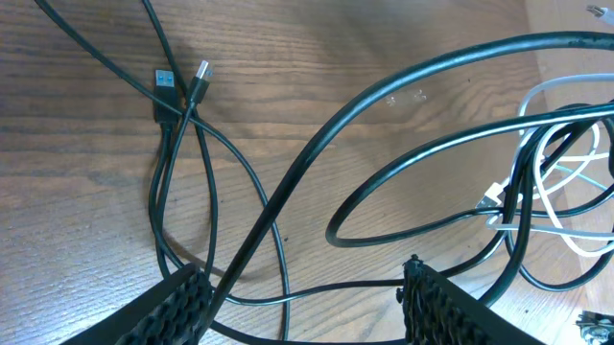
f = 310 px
Question: Where along the depth axis is the spot at <571, 186>, counting from the camera? No need to be exact.
Answer: 691 millimetres

Question: Measured from the camera, is the spot at <489, 40> farther than the spot at <58, 29>? Return a boolean.
Answer: True

Question: Camera distance of the spot at <128, 165>? No need to be exact.
Answer: 212 millimetres

